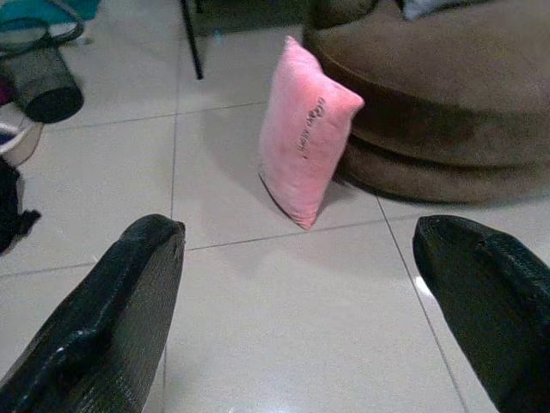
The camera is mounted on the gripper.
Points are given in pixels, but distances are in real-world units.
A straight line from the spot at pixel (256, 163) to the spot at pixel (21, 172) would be seven hundred thirty millimetres long.
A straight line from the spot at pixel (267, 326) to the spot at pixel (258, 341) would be thirty-six millimetres long.
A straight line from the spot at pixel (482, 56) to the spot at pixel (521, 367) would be seven hundred forty-nine millimetres long.
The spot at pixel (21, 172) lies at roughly one thousand seventy-three millimetres from the camera.
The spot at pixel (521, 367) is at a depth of sixty-five millimetres.
